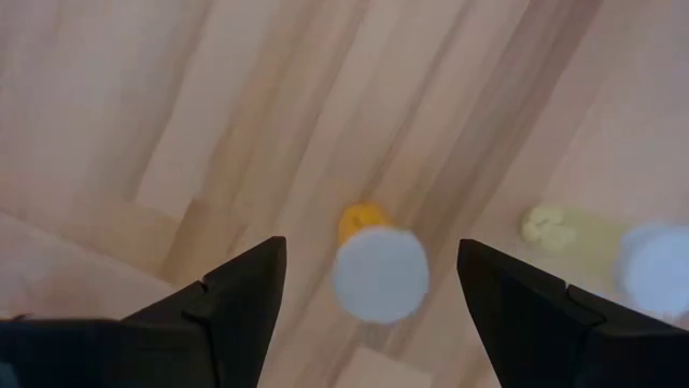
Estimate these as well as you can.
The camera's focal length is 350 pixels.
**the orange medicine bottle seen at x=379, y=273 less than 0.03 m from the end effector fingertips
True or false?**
true

